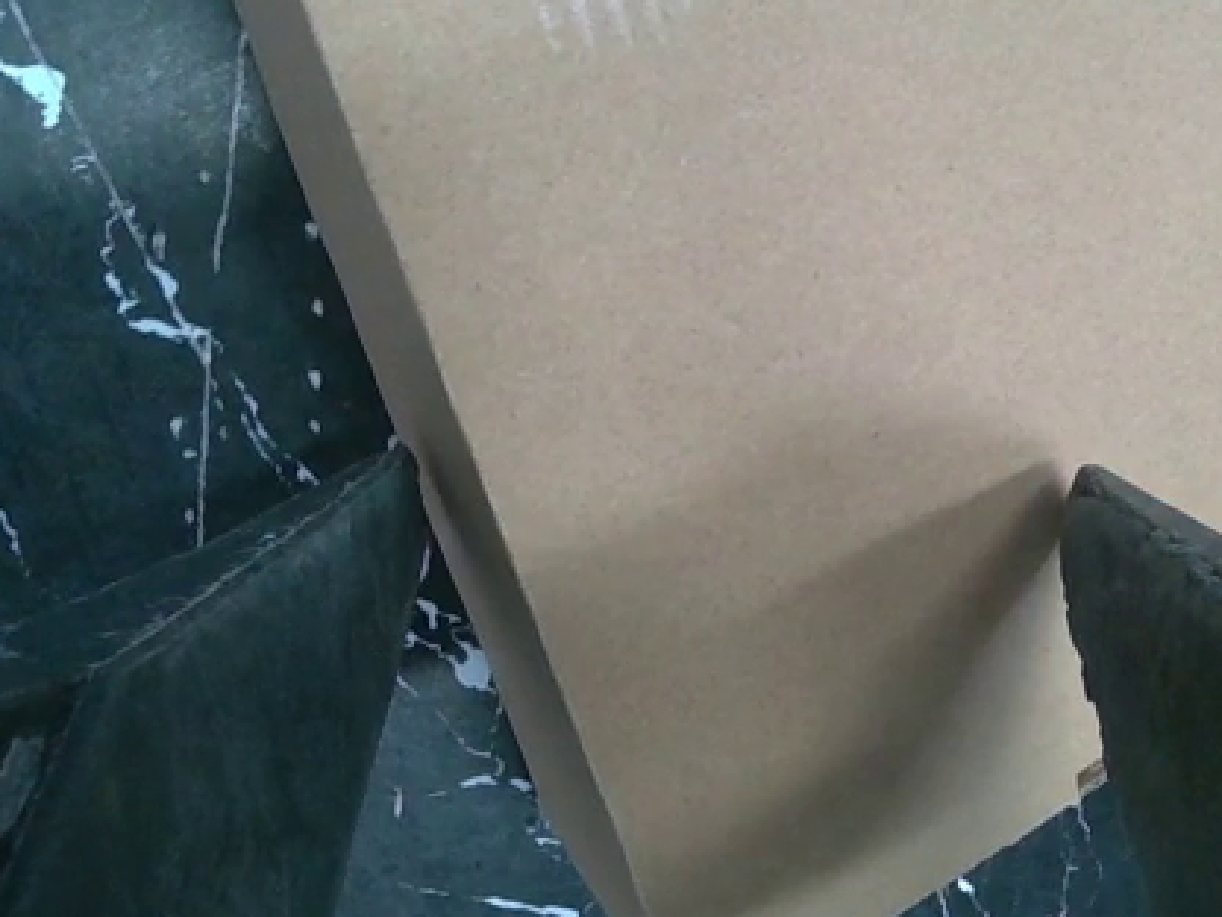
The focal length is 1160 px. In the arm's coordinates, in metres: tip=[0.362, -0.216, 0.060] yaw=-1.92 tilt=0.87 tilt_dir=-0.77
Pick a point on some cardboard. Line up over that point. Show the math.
Cardboard: pixel (865, 83)
Where the gripper would land: (734, 494)
Gap right in the image ≈ 0.009 m
Gap up in the image ≈ 0.051 m
Image right, in the arm's axes = (cos(yaw), sin(yaw)) = (cos(-1.92), sin(-1.92)) = (-0.342, -0.940)
Image up, in the arm's axes = (-sin(yaw), cos(yaw)) = (0.940, -0.342)
Move = gap right × image right + gap up × image up = 0.009 × (-0.342, -0.940) + 0.051 × (0.940, -0.342) = (0.045, -0.026) m
Goal = tip + move = (0.362, -0.216) + (0.045, -0.026) = (0.407, -0.242) m
Length of the move = √(0.045² + (-0.026)²) = 0.052 m
Lined up before moving (within 0.02 m)? 0.052 ≥ 0.02, so no
